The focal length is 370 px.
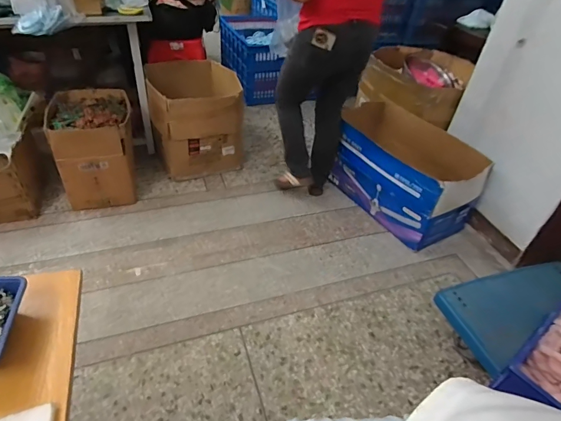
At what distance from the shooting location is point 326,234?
5.467 ft

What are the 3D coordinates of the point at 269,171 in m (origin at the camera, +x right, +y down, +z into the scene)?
(-0.066, -0.216, 2.029)

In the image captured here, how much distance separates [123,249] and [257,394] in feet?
2.644

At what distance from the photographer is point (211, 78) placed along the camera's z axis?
1.964 meters

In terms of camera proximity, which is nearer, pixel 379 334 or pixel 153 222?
pixel 379 334

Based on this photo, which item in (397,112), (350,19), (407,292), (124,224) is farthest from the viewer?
(397,112)

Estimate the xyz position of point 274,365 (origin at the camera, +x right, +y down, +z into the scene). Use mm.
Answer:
(-22, 503, 1198)

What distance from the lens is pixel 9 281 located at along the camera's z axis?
17.94 inches

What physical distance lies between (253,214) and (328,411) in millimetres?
985

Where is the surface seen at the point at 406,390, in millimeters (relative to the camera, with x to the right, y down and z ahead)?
(392, 561, 1175)

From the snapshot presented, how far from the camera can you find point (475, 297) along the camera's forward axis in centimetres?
123.1

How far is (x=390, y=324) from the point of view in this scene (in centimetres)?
135.6

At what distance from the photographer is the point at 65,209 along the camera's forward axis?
64.23 inches

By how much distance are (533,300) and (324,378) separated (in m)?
0.684

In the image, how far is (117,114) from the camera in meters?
1.533

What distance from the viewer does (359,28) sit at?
1297 mm

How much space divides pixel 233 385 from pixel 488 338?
2.548ft

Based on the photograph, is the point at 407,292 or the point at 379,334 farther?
the point at 407,292

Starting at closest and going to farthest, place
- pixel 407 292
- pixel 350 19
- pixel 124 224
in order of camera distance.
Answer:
pixel 350 19
pixel 407 292
pixel 124 224

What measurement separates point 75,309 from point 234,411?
76.1cm

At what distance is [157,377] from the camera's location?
112.8 cm

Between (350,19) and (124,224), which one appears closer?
(350,19)

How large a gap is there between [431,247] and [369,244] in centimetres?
27.3
